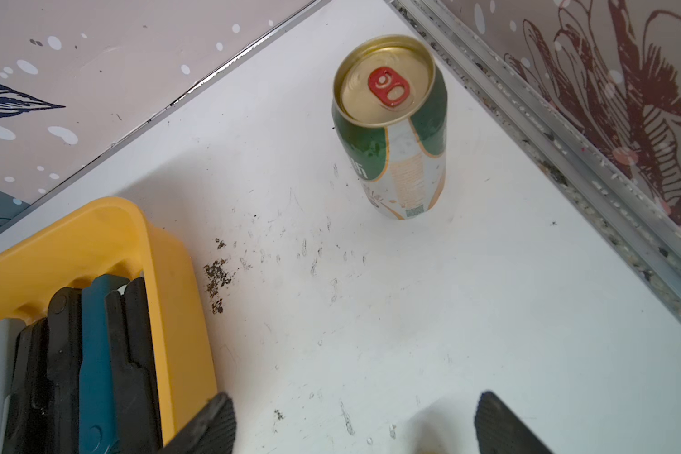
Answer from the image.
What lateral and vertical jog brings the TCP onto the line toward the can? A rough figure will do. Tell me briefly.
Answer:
Adjust 2 cm right and 7 cm up.
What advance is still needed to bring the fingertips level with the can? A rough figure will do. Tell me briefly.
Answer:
9 cm.
